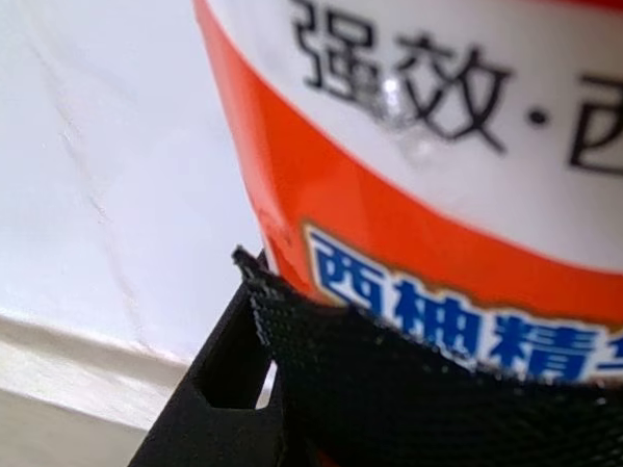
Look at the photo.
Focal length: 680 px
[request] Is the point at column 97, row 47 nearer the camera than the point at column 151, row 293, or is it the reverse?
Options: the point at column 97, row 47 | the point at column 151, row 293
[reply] the point at column 97, row 47
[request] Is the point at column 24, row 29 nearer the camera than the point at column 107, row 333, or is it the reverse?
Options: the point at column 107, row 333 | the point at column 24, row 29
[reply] the point at column 24, row 29
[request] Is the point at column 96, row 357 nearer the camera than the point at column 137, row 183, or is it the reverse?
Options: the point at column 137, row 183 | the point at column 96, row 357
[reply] the point at column 137, row 183
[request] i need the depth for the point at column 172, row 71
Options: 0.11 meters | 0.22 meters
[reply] 0.22 meters
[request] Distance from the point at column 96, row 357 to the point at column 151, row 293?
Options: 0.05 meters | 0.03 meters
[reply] 0.05 meters
